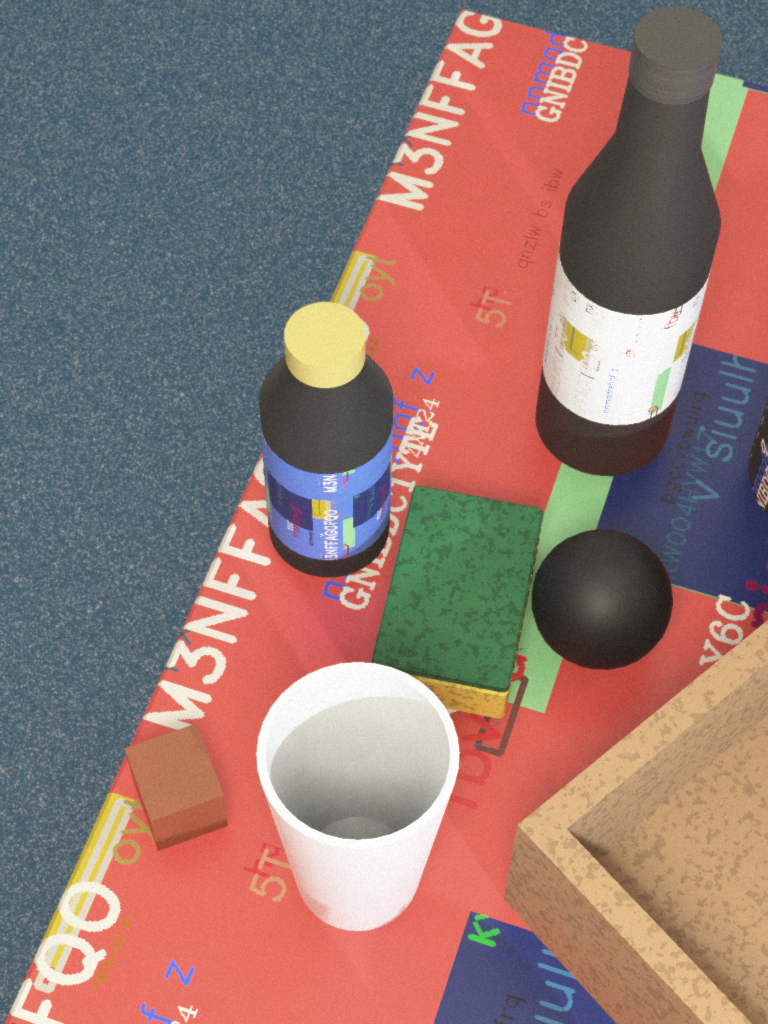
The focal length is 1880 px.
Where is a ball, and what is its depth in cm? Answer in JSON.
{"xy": [602, 599], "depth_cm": 73.0}
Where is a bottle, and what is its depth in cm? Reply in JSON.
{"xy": [327, 445], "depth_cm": 71.3}
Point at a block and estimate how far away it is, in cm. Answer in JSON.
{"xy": [177, 787], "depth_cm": 71.2}
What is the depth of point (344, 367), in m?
0.689
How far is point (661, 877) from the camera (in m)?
0.724
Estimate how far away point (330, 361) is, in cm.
68.7
